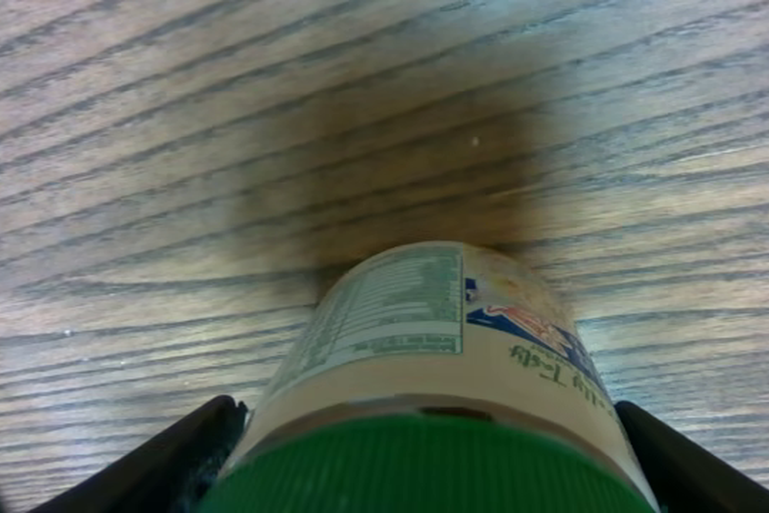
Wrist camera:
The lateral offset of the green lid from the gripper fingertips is 0.3 cm to the left.
